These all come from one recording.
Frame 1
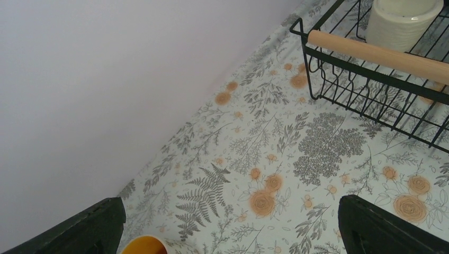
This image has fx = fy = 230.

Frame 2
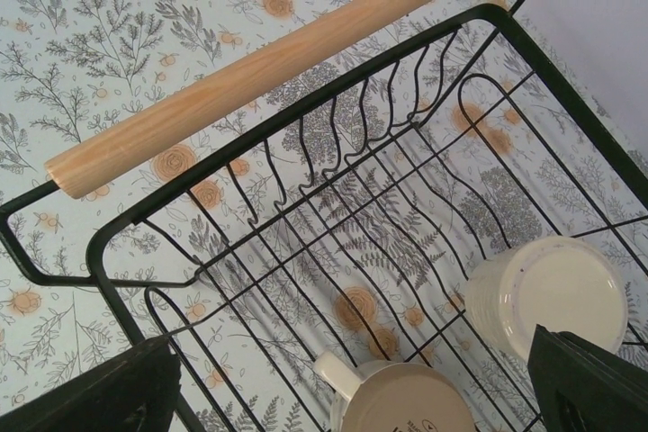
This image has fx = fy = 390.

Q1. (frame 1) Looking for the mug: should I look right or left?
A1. Left

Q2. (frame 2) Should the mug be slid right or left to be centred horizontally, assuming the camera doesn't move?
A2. Left

